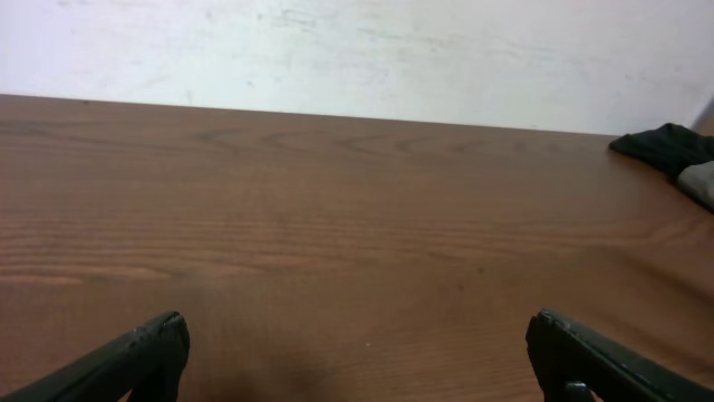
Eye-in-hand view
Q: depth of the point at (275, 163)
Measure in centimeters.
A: Somewhere near 46.2 cm.
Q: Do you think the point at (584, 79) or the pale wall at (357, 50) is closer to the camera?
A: The pale wall at (357, 50), by the look of it.
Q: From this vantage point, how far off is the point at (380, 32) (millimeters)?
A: The camera is 554 mm from the point at (380, 32).
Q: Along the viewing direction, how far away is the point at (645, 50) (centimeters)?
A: Roughly 70.7 cm from the viewpoint.
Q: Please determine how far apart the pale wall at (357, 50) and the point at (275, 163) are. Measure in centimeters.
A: Roughly 23.4 cm in a straight line.
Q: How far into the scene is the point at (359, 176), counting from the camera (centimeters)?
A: It's 47.2 cm away.
